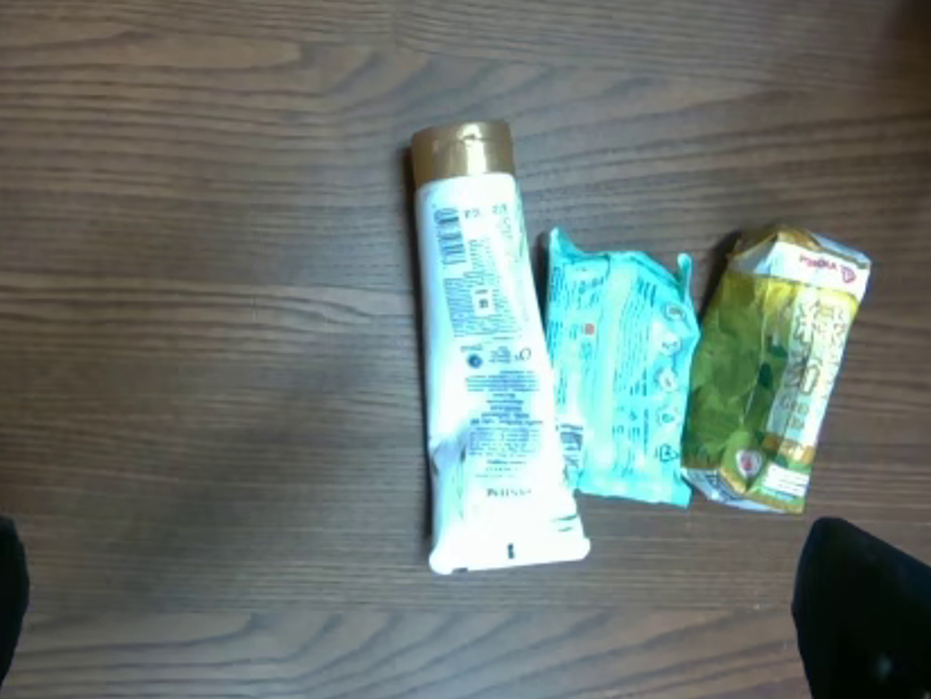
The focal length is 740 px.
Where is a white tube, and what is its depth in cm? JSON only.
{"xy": [489, 378], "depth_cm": 34.1}
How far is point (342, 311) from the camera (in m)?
0.37
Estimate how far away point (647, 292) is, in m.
0.36
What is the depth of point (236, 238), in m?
0.36
